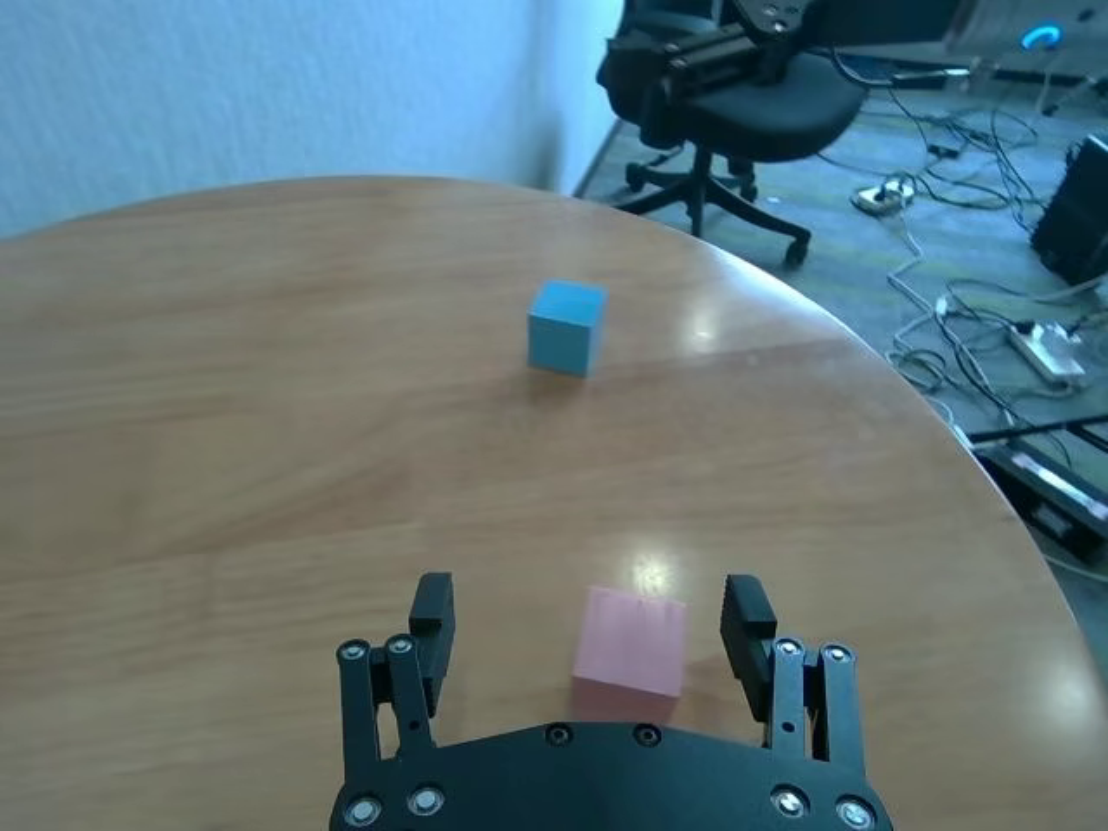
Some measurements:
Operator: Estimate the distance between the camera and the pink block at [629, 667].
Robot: about 7 inches
